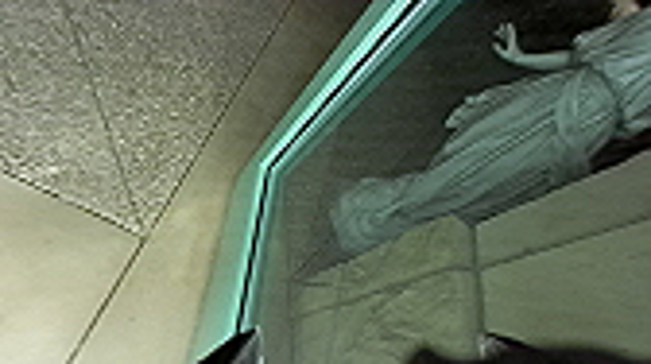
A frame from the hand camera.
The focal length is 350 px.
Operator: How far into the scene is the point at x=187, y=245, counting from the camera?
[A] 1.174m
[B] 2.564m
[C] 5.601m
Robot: [A]
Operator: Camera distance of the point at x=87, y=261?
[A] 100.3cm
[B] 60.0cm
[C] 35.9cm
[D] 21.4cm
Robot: [A]
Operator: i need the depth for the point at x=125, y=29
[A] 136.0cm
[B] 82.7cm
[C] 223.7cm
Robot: [A]
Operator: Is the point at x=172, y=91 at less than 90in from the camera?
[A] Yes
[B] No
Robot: [A]
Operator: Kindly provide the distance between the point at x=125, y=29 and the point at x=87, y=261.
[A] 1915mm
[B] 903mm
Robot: [B]
